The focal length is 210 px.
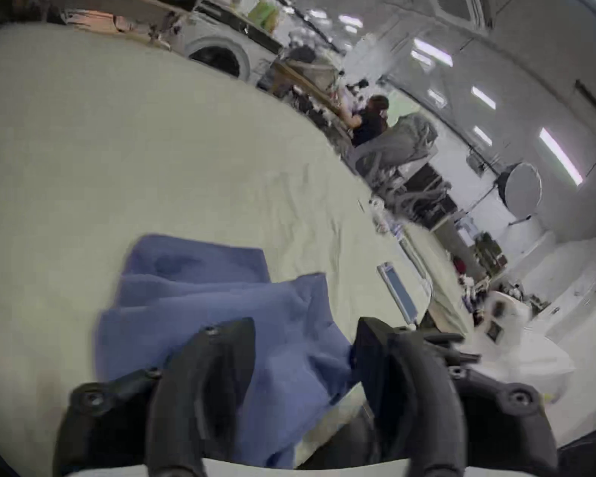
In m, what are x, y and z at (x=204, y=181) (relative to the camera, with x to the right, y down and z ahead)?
(-0.126, -0.075, 0.264)

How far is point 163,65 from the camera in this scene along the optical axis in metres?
0.41

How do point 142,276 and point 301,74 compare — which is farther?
point 301,74

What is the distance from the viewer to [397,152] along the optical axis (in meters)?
1.34

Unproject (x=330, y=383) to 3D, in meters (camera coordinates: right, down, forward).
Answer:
(0.033, 0.151, 0.191)

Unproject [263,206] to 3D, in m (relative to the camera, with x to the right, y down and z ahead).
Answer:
(-0.052, -0.048, 0.320)

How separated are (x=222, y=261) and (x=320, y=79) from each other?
156.7 centimetres

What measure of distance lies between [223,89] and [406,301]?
0.81 metres

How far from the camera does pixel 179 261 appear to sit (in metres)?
0.17

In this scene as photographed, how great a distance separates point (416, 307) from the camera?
0.48 m

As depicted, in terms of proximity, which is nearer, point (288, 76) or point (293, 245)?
point (293, 245)

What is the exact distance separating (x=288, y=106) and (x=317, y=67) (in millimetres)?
467

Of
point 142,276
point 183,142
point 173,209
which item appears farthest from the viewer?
point 183,142

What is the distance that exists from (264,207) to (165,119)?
0.752 feet

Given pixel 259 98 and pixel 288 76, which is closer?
pixel 259 98

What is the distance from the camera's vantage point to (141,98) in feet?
0.86

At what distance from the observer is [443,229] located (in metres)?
2.84

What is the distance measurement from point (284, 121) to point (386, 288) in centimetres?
69.6

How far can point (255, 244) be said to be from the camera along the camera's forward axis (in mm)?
262

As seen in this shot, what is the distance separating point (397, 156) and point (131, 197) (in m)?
1.60

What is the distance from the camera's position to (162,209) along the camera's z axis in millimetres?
196

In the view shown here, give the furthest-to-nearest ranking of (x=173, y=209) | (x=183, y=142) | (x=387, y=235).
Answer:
(x=387, y=235), (x=183, y=142), (x=173, y=209)

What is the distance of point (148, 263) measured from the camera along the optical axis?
6.01 inches
